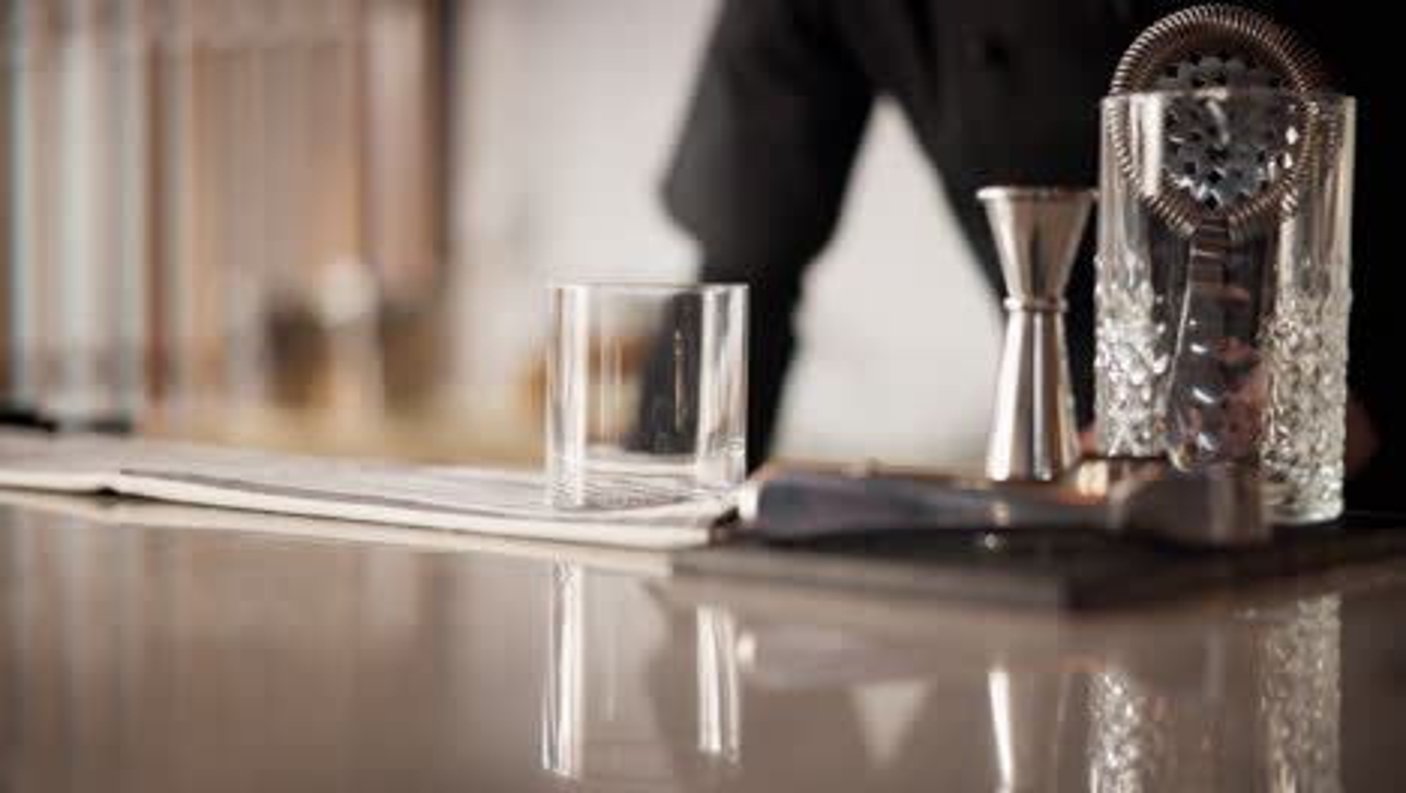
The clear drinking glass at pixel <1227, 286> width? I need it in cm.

9.2

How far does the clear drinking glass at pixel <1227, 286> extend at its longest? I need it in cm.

16.0

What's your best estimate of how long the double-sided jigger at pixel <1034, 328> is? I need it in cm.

10.9

